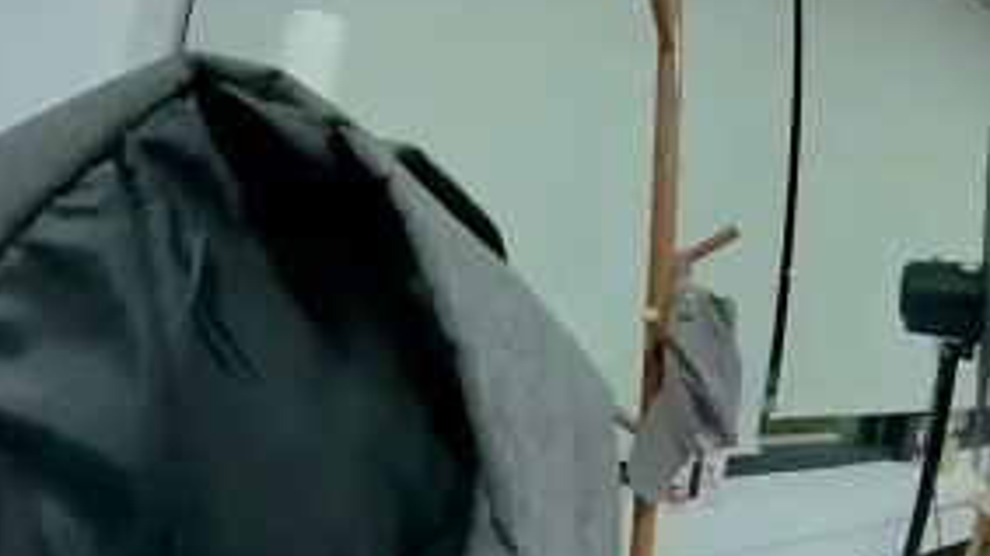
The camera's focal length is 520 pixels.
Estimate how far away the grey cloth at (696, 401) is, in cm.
65.8
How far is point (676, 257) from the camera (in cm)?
64.0
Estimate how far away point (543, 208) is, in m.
1.333
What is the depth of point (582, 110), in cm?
133.0
